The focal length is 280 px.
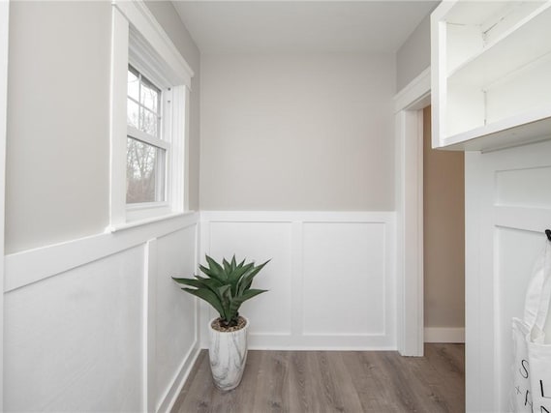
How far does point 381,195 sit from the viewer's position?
2.24 m

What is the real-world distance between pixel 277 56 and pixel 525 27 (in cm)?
180

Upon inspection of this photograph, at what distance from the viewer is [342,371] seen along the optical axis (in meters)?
1.93

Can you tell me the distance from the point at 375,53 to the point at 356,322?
2.16 meters

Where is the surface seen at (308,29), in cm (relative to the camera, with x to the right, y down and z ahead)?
(23, -123, 192)

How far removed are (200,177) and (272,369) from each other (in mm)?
1527

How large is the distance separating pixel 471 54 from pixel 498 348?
1158 millimetres

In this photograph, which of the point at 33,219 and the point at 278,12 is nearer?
the point at 33,219

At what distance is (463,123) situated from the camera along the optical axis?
1.06m

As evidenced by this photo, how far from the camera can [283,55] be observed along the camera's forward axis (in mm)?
2230

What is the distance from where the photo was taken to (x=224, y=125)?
2245mm

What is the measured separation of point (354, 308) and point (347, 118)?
1.53 meters

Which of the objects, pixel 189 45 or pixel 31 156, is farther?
pixel 189 45

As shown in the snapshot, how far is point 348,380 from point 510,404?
104 cm

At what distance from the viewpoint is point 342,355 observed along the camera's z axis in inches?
84.3

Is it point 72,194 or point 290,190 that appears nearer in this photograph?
point 72,194

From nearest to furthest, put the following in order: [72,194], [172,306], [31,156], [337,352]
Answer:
[31,156] → [72,194] → [172,306] → [337,352]

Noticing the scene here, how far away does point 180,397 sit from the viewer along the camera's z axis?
1.68 metres

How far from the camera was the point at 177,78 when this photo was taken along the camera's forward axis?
178cm

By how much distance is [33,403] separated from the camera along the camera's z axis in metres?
0.78

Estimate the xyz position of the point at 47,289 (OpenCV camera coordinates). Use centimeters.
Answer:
(-65, 24, 81)

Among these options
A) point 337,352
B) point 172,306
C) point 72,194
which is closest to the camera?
point 72,194

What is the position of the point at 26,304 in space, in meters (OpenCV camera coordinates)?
(-0.65, 0.26, 0.75)
